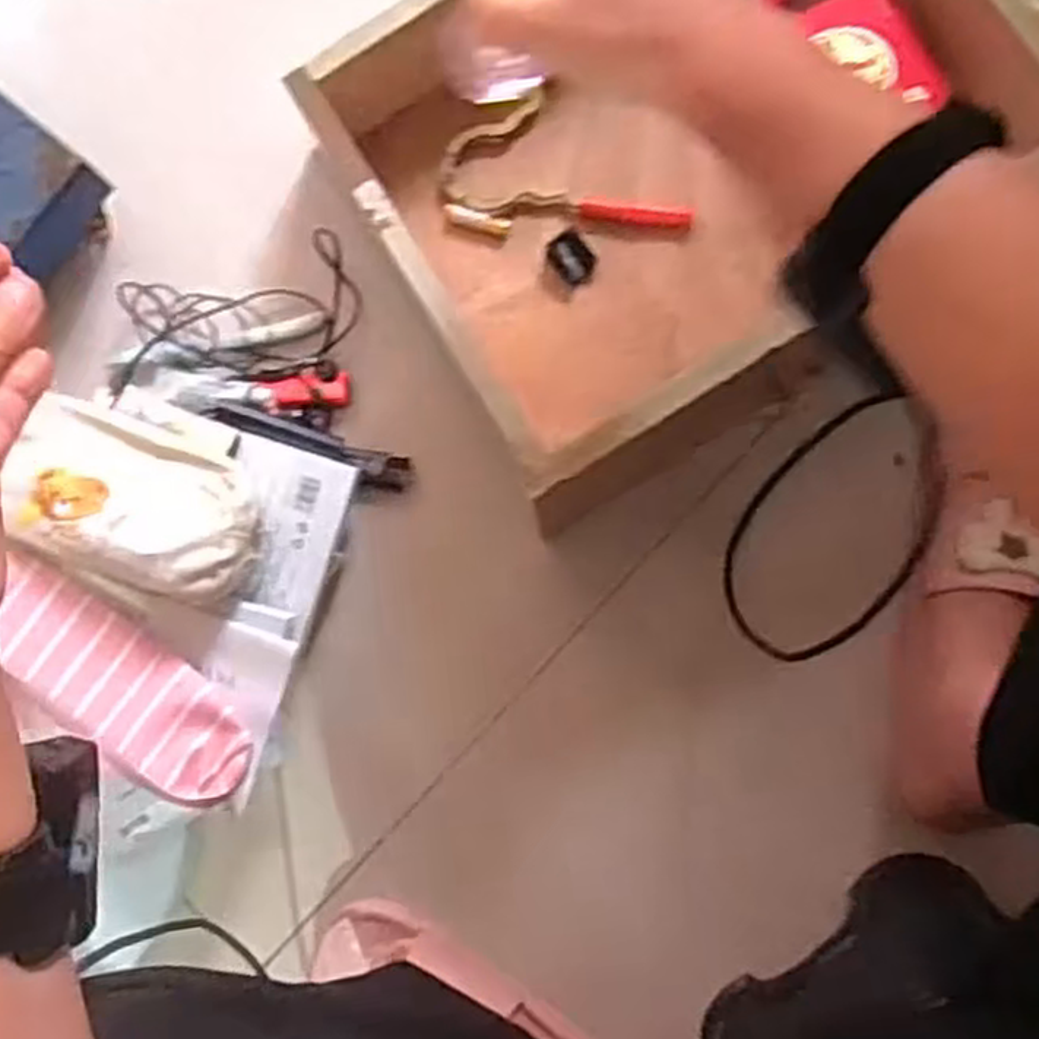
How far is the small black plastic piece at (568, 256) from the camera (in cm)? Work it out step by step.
Edges: (553, 236), (589, 284)
Physical span ≈ 3.9 cm
Span in pixels = √((589 - 553)² + (284 - 236)²) = 60 px
Focal length ≈ 1060 px
Distance from the camera = focal length × physical span / span in pixels = 1060 × 3.9 / 60 = 68.9 cm
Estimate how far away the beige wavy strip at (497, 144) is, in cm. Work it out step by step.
Edges: (547, 86), (443, 207)
Physical span ≈ 10.4 cm
Span in pixels = √((547 - 443)² + (207 - 86)²) = 160 px
Distance from the camera = focal length × physical span / span in pixels = 1060 × 10.4 / 160 = 68.9 cm
